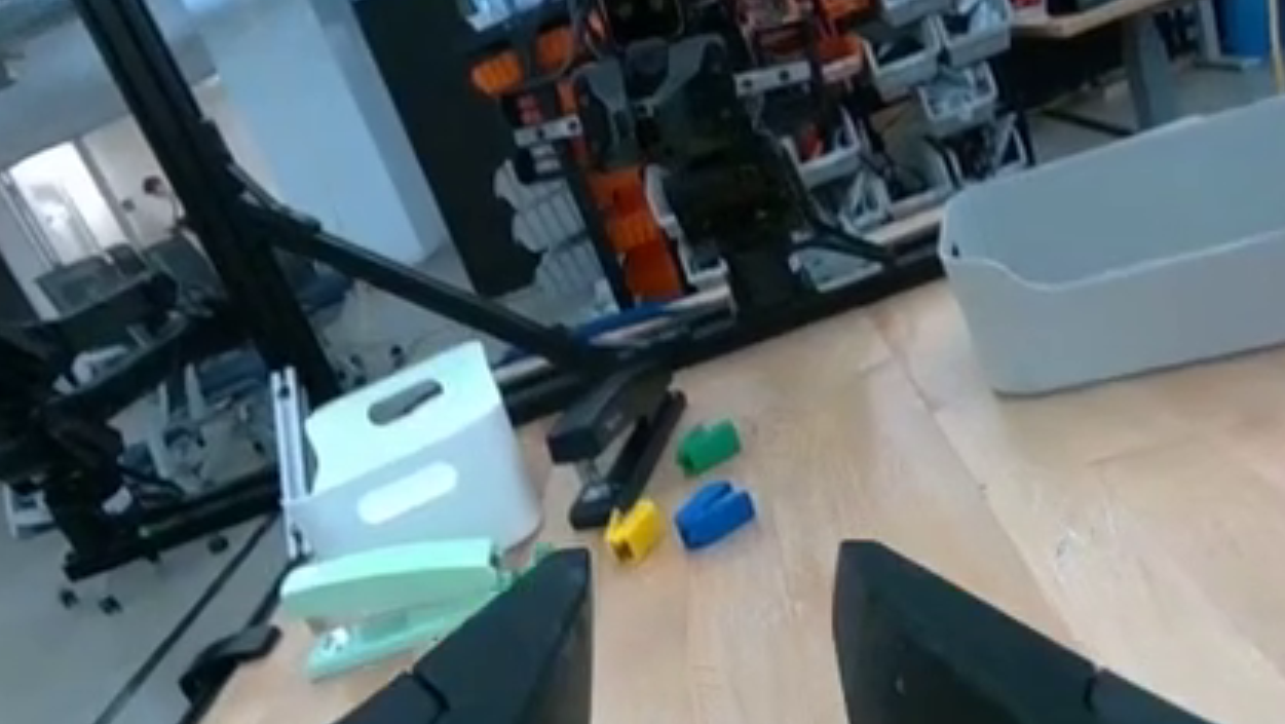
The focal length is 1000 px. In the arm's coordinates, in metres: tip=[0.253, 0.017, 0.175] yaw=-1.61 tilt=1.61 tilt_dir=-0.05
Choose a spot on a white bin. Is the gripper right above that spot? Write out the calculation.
White bin: at (1187, 272)
Where the gripper would land: below the picture
Offset right in the picture ≈ 0.219 m
Offset up in the picture ≈ 0.353 m
Picture right, in the arm's axes = (cos(yaw), sin(yaw)) = (cos(-1.61), sin(-1.61)) = (-0.039, -0.999)
Picture up, in the arm's axes = (-sin(yaw), cos(yaw)) = (0.999, -0.039)
Move = offset right × picture right + offset up × picture up = 0.219 × (-0.039, -0.999) + 0.353 × (0.999, -0.039) = (0.344, -0.233) m
New position = tip + move = (0.253, 0.017) + (0.344, -0.233) = (0.597, -0.216) m
Distance to move = √(0.344² + (-0.233)²) = 0.415 m
Lined up (within 0.02 m)? 0.415 ≥ 0.02, so no
